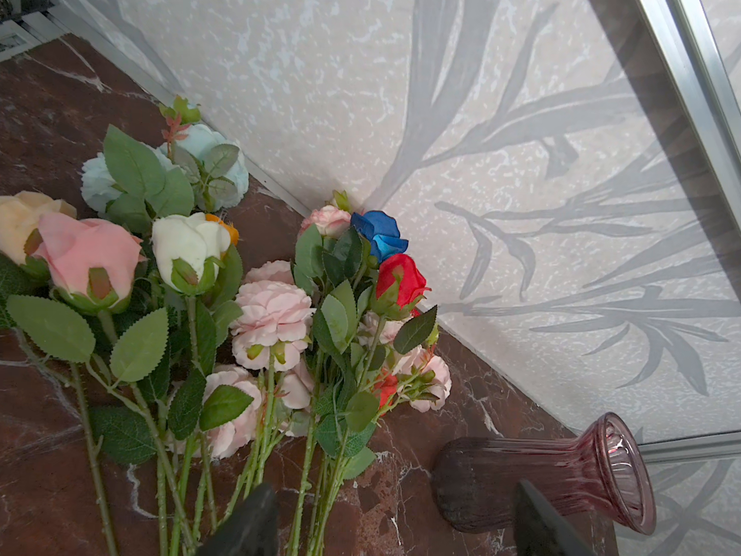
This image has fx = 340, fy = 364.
> Where does the dark red ribbed vase seen at 587,471 sit laterally compared with the fingertips?
right: 17.9 centimetres
> Along the direction of approach, how far does the dark red ribbed vase seen at 587,471 lie ahead of the tips?
15.1 centimetres
> If the end effector travels 6 centimetres straight along where it's pointed, does it stop short of the long leafy green stem seen at 76,380? Return a boolean.
true
